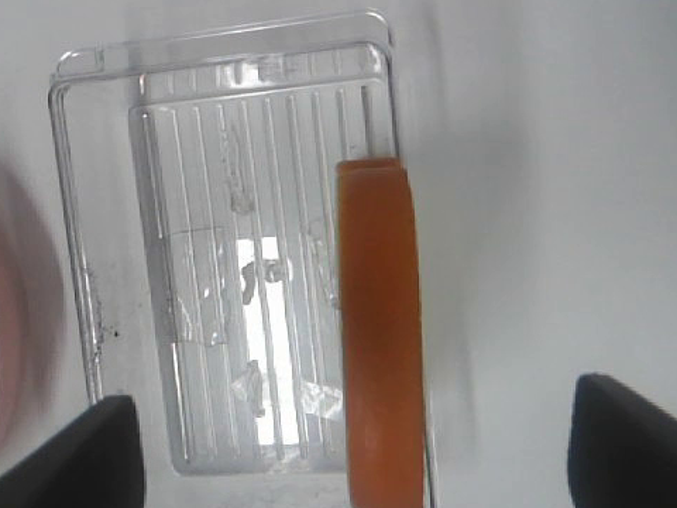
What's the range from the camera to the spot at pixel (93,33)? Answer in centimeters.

~31.9 centimetres

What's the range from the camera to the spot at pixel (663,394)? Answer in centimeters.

~29.3 centimetres

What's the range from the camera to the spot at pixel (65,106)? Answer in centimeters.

~32.4 centimetres

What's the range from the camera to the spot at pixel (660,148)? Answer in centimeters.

~28.4 centimetres

